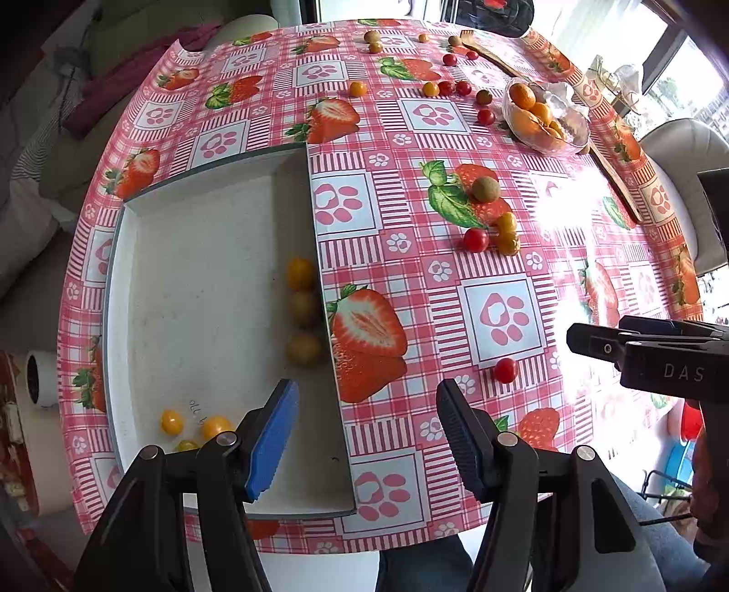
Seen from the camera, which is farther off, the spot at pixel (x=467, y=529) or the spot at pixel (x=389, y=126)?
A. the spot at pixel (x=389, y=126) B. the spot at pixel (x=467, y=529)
A. the spot at pixel (x=389, y=126)
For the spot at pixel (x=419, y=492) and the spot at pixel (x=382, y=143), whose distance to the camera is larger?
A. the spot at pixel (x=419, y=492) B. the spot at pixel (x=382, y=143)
B. the spot at pixel (x=382, y=143)
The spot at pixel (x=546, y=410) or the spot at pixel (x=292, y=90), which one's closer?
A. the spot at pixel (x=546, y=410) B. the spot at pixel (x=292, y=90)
A. the spot at pixel (x=546, y=410)
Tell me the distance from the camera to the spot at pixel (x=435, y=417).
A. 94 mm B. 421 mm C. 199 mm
C. 199 mm
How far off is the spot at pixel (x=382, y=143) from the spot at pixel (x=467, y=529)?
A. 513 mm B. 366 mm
B. 366 mm
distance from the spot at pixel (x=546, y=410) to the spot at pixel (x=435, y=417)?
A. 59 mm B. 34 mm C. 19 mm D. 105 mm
D. 105 mm
